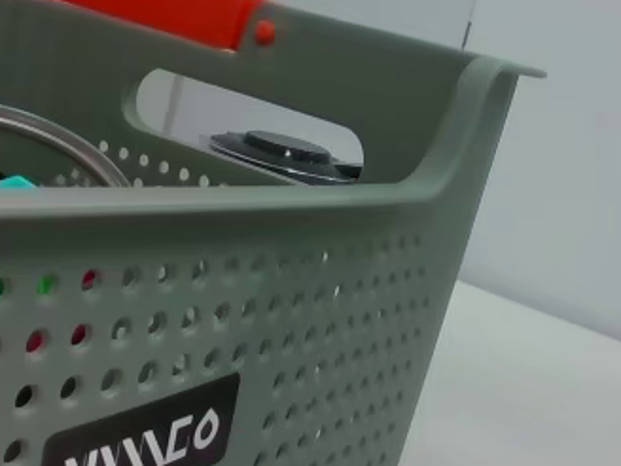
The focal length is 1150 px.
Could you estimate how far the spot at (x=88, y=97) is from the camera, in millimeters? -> 475 millimeters or so.
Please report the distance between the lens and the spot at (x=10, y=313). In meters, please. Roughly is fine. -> 0.19 meters from the camera.
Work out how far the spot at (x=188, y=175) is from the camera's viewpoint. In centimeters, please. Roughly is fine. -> About 46 centimeters from the camera.
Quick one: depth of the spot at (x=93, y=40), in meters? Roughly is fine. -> Around 0.47 meters.
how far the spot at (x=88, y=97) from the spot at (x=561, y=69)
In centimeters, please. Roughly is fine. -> Best guess: 56 centimeters.
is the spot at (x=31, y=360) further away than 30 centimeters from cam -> no
